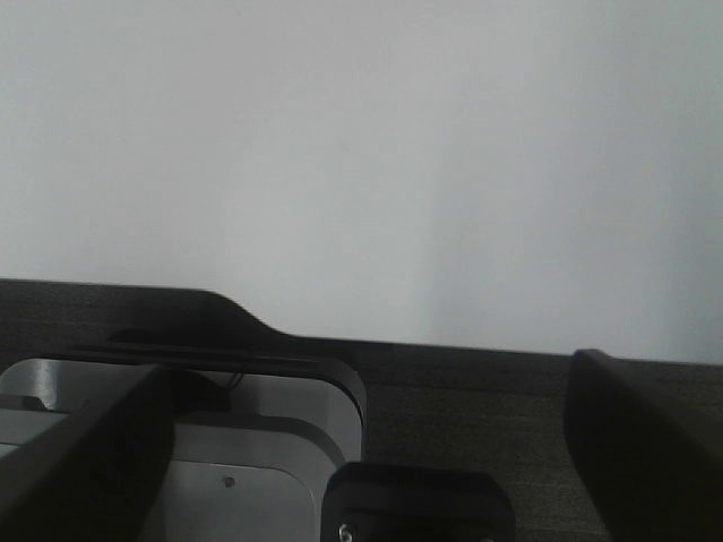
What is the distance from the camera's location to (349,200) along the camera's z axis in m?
0.320

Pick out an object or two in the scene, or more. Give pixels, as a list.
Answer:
- metal base plate [179,452]

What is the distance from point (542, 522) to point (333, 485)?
117.7 cm

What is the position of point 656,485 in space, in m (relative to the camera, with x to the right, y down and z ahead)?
(0.045, 0.033, 0.088)

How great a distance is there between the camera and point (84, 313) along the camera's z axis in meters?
1.270

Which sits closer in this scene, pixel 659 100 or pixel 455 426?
pixel 659 100

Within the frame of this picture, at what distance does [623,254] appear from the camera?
0.310 metres

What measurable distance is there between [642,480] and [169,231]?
289 mm

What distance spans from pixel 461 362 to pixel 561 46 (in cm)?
102.3

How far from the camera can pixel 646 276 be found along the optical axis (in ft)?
1.018

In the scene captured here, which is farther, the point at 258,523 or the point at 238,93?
the point at 258,523

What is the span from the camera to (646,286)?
0.311 meters

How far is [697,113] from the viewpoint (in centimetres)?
30.3

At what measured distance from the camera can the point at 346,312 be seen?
32.4cm

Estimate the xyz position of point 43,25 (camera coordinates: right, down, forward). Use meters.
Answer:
(-0.184, -0.143, 0.327)

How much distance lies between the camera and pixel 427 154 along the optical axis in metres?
0.315

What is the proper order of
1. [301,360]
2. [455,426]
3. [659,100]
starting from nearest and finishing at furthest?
[659,100], [301,360], [455,426]

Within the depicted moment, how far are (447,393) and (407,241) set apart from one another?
40.02 inches
